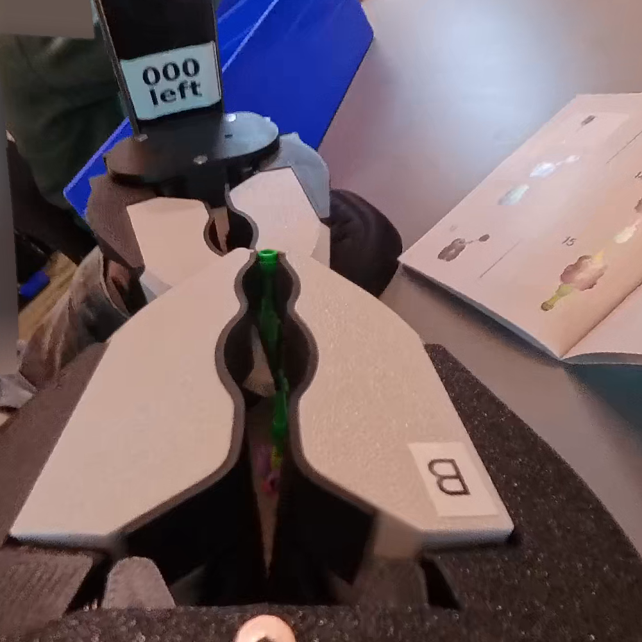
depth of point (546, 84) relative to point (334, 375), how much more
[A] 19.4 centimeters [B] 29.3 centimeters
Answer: A
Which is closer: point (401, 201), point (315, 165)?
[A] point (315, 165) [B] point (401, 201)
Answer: A
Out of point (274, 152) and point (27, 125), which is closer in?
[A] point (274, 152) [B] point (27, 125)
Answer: A
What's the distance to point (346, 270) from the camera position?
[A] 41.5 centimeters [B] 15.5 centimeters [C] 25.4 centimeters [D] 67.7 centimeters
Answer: C
